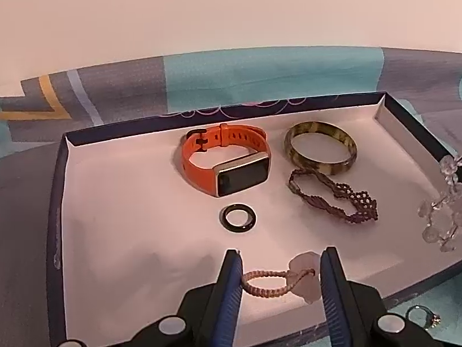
<question>Select right or left: which side of the orange watch at pixel (231, 176) is the box at pixel (134, 238) on in the image?
(A) left (B) right</question>
<answer>A</answer>
<question>To reach the box at pixel (134, 238) in this image, which way should the orange watch at pixel (231, 176) go vertically?
(A) up (B) down</question>
<answer>B</answer>
<question>Can you confirm whether the orange watch at pixel (231, 176) is wider than 120 millimetres?
(A) Yes (B) No</question>
<answer>B</answer>
